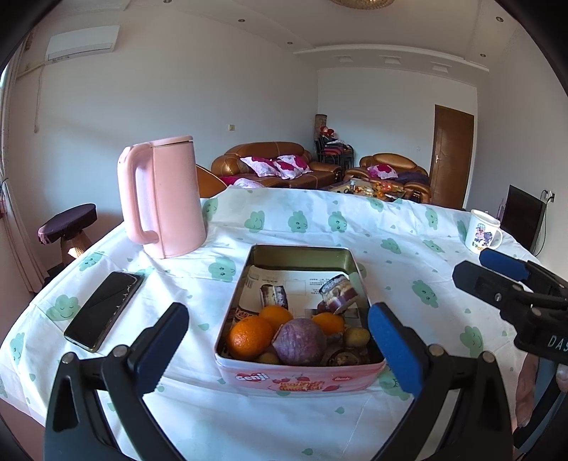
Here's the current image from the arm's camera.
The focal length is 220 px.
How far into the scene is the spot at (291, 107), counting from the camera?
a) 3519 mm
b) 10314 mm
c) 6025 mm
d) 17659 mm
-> a)
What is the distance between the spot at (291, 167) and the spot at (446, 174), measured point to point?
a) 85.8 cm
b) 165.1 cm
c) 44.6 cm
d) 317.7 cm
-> d)
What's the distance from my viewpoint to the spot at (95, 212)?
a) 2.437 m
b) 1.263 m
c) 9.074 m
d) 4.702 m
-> b)
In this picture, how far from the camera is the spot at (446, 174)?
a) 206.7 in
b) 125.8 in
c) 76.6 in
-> b)
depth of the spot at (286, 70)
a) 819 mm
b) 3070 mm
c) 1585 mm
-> b)
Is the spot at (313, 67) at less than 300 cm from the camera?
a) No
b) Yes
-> a)
